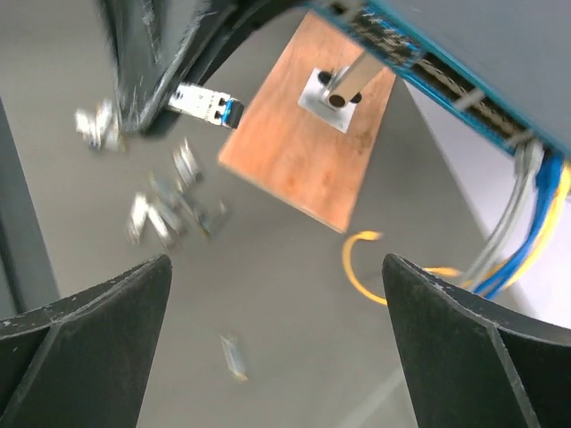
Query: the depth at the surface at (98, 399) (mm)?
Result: The surface at (98, 399) appears at a camera distance of 90 millimetres.
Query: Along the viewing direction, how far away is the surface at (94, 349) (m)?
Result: The depth of the surface at (94, 349) is 0.088 metres.
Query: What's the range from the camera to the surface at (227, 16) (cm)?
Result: The surface at (227, 16) is at a depth of 16.9 centimetres.
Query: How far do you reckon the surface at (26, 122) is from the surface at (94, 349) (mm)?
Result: The straight-line distance between the surface at (26, 122) and the surface at (94, 349) is 460 millimetres.
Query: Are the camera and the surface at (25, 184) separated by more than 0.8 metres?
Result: no
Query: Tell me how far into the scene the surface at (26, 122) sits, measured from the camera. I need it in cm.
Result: The surface at (26, 122) sits 42.7 centimetres from the camera.
